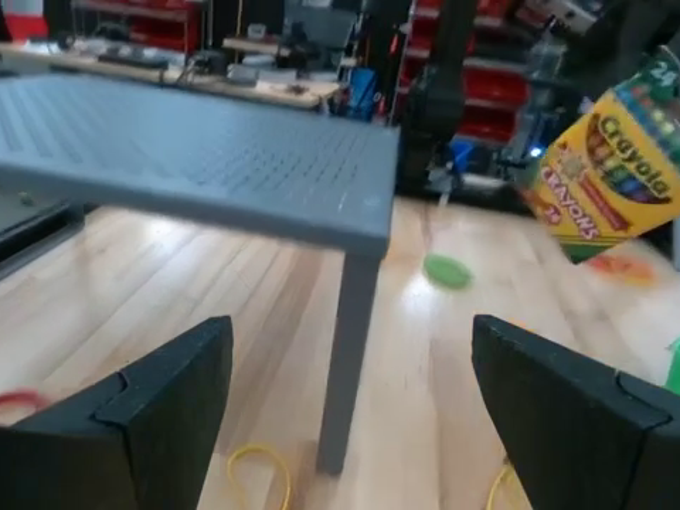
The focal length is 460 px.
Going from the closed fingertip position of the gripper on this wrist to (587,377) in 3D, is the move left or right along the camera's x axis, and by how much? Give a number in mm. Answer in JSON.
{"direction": "right", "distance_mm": 35}

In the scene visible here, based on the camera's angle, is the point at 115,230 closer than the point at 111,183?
No

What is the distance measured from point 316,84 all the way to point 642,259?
1.860 m

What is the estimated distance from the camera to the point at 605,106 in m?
0.265

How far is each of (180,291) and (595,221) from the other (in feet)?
1.062

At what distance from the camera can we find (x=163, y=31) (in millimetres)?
4010

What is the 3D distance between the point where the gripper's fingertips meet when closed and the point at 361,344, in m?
0.109

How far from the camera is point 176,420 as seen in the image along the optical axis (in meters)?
0.072

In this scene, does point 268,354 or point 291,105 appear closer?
point 268,354

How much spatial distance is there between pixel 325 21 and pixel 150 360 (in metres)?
2.933

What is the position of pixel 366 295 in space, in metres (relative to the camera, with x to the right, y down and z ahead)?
(0.011, 0.018, 0.205)

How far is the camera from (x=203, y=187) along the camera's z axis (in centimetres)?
20.4

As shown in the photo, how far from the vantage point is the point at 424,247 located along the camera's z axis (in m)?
0.566

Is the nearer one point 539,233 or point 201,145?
point 201,145

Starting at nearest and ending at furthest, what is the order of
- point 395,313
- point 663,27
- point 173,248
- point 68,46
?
point 663,27 → point 395,313 → point 173,248 → point 68,46

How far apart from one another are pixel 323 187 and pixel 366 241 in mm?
54

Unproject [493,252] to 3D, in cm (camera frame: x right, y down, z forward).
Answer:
(19.0, -0.3, 58.0)

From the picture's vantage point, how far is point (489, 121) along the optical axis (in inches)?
161.80

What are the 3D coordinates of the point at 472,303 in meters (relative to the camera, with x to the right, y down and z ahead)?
(0.130, 0.048, 0.461)

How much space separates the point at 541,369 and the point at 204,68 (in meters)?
2.202

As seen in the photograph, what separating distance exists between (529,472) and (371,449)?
213 millimetres

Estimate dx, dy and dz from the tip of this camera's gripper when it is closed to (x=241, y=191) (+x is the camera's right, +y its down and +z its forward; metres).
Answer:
(-0.049, -0.049, 0.096)

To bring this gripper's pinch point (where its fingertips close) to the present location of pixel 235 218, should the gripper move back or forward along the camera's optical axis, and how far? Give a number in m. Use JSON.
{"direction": "forward", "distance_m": 0.084}

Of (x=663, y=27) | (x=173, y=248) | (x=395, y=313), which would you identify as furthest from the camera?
(x=173, y=248)

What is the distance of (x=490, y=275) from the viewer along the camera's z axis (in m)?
0.522

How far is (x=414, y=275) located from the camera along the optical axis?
49.7 centimetres

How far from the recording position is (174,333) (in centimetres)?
35.0
